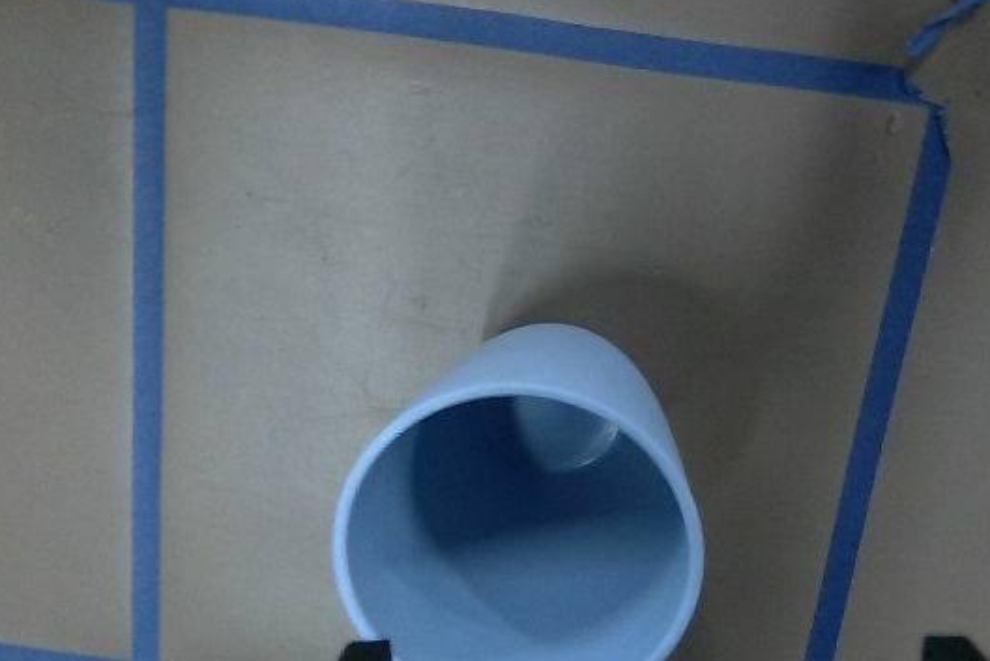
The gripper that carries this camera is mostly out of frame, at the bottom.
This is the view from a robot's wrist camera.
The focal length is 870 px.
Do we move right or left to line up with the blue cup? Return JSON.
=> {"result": "left"}
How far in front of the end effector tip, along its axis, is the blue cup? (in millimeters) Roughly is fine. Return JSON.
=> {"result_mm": 97}
